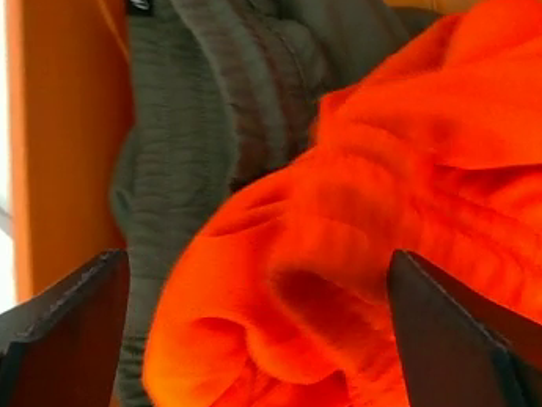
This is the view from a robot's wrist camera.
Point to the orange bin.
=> (x=47, y=40)
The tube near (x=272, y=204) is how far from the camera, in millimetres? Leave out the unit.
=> not found
